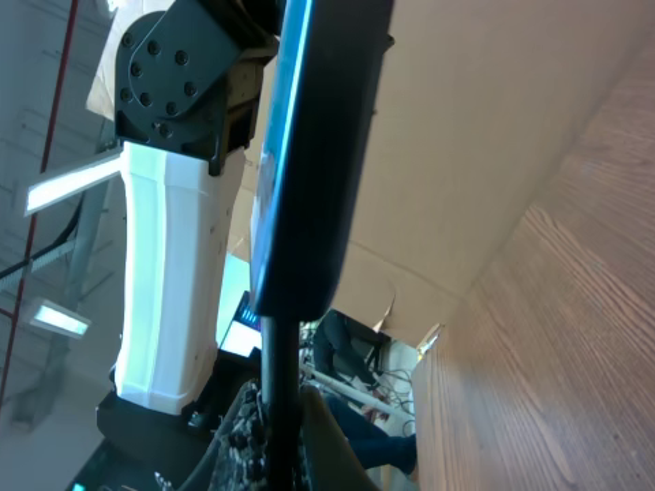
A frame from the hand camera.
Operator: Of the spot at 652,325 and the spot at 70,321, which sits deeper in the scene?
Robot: The spot at 70,321
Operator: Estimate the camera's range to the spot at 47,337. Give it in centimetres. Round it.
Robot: Approximately 390 cm
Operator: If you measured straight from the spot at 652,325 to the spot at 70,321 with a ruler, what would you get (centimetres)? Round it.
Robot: Approximately 374 cm
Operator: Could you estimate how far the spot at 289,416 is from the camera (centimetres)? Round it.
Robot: Approximately 7 cm
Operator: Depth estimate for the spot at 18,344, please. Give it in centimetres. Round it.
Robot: Approximately 372 cm
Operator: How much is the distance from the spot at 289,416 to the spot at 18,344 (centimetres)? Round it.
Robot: Approximately 465 cm
